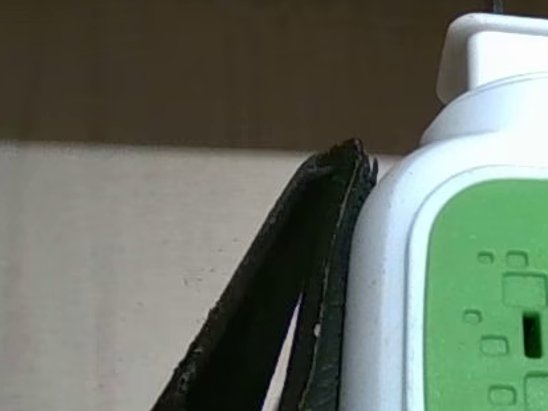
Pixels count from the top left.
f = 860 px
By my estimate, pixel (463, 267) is seventy-eight millimetres from the camera.
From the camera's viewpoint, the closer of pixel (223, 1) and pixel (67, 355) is pixel (67, 355).
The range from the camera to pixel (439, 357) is seventy-four millimetres.
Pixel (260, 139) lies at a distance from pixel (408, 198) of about one hundred fifty-seven millimetres.
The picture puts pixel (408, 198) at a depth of eighty-six millimetres.
